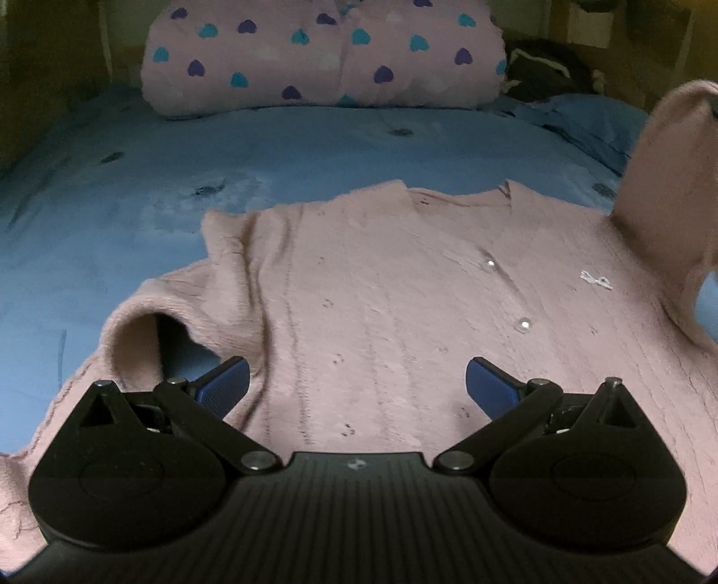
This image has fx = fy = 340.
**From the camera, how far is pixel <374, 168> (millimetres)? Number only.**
426

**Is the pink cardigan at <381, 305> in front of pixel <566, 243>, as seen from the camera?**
yes

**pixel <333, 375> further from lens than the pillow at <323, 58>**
no

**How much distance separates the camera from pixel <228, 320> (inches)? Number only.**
7.2

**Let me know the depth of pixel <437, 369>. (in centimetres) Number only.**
21.2

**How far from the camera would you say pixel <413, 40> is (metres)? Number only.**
0.566

